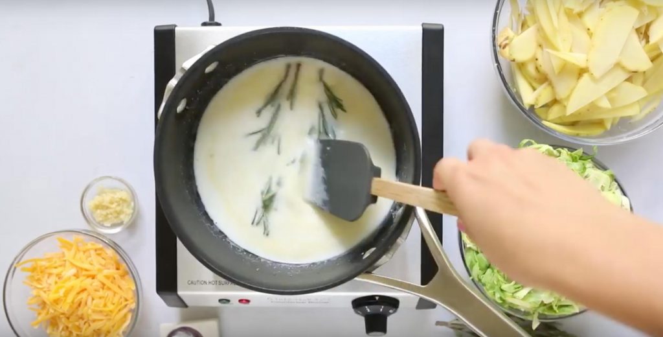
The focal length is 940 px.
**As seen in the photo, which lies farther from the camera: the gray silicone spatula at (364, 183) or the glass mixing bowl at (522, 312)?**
glass mixing bowl

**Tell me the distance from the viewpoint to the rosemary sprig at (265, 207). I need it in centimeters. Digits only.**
79.8

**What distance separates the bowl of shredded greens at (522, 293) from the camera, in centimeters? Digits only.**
80.3

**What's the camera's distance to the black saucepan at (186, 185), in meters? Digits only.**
0.784

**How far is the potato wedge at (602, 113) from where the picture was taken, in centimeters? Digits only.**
81.5

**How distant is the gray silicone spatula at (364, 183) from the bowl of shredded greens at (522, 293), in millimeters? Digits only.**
191

